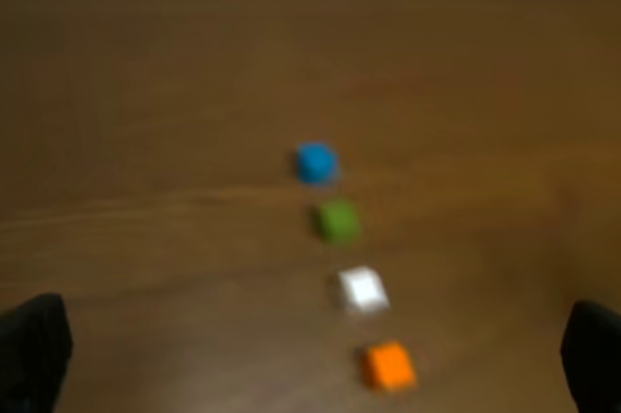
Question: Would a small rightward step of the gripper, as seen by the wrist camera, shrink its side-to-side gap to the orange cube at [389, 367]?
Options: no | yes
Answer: yes

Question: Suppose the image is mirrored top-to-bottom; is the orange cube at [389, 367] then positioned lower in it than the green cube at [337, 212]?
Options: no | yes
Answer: no

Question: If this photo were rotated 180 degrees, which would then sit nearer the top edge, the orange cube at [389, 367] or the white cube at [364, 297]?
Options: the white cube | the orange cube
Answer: the orange cube

